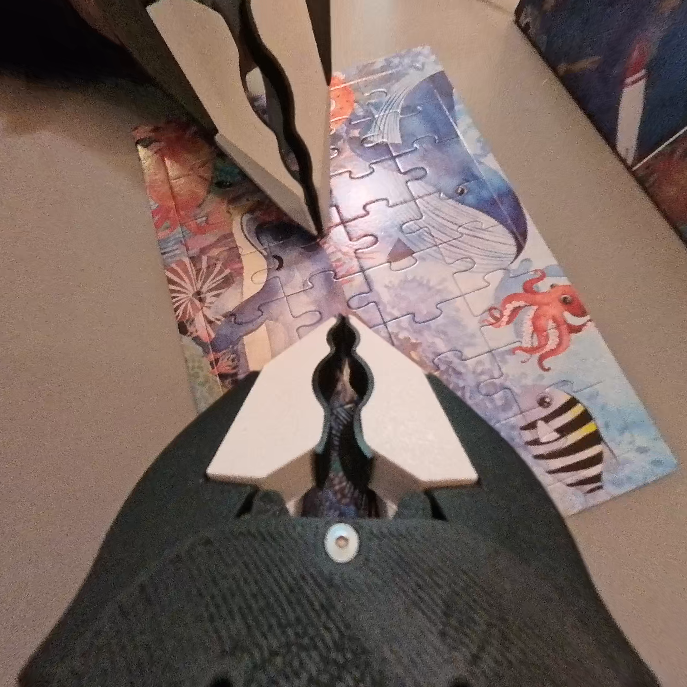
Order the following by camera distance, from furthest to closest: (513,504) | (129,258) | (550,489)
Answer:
(129,258)
(550,489)
(513,504)

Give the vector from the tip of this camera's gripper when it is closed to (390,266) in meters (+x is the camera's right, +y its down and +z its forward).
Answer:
(0.027, -0.030, 0.012)

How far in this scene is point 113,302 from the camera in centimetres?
16.1

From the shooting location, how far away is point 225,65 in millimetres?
116

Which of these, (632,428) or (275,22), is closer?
(275,22)

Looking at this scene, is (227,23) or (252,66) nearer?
(227,23)

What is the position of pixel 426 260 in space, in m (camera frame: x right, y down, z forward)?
(0.048, -0.048, 0.166)

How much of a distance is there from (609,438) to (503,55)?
0.842 ft

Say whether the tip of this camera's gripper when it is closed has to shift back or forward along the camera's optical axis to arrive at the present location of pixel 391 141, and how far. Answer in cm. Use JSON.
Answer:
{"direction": "forward", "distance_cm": 3.3}

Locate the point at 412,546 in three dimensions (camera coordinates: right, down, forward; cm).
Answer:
(1.2, 3.5, 4.9)

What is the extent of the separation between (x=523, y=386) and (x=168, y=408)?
182 millimetres

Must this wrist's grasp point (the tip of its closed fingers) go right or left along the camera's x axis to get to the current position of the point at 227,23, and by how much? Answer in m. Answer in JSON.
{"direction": "left", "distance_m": 0.045}

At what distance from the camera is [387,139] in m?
0.186

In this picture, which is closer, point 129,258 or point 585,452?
point 585,452

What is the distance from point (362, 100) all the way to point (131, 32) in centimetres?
13.7

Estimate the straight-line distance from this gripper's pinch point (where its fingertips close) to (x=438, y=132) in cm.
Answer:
14.1

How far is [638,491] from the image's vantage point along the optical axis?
0.445 feet

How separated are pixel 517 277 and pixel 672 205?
10.2 centimetres

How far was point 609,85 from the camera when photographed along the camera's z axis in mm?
176

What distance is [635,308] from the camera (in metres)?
0.157

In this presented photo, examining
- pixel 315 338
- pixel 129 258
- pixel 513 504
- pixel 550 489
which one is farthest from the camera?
pixel 129 258

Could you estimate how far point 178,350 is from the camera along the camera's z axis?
0.505ft

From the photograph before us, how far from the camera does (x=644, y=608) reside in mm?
124

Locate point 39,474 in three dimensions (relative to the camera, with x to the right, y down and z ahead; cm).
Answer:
(-14.7, 6.3, 14.0)

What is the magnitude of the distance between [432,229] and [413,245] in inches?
0.63

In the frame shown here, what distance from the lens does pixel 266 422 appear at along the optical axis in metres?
0.077

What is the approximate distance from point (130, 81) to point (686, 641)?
16.99 inches
